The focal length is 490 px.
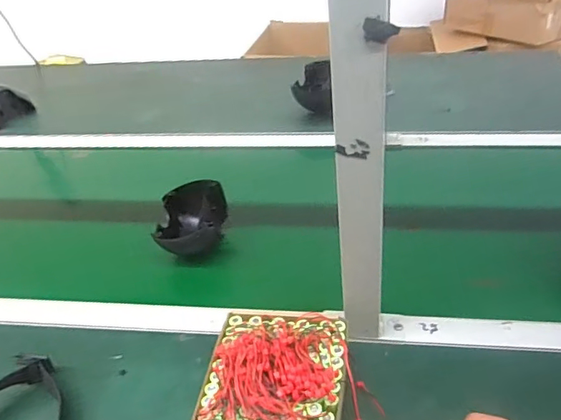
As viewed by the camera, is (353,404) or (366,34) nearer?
(366,34)

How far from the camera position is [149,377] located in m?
0.554

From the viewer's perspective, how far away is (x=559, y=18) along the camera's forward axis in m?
1.742

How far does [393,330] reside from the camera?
0.557m

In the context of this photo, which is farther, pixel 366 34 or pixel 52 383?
pixel 52 383

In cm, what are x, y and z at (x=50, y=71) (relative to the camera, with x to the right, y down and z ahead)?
(-63.5, -37.4, 148.6)

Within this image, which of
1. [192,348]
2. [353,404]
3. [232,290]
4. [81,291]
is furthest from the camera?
[81,291]

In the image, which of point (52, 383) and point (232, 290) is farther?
point (232, 290)

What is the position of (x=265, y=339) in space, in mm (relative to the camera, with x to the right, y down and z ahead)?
(-15, 133, 489)

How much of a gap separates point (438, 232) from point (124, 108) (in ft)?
3.786

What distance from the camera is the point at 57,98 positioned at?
59.48 inches

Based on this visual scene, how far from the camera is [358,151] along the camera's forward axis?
0.413 m

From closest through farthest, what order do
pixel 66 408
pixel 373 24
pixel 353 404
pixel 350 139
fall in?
pixel 373 24, pixel 350 139, pixel 353 404, pixel 66 408

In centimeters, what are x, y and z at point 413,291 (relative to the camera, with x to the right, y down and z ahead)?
(20.1, 12.3, 71.9)

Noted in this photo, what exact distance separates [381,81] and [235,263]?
0.453 meters

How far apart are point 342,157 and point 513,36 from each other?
1737mm

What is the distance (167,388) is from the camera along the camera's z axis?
54.3cm

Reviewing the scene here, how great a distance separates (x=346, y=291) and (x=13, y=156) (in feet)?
3.404

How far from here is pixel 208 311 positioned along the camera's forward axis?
63.5 centimetres

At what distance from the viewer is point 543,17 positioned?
5.660 feet

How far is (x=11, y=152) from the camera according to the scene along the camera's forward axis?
1.250 m

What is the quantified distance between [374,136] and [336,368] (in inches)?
8.99

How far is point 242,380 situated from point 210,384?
4.2 cm
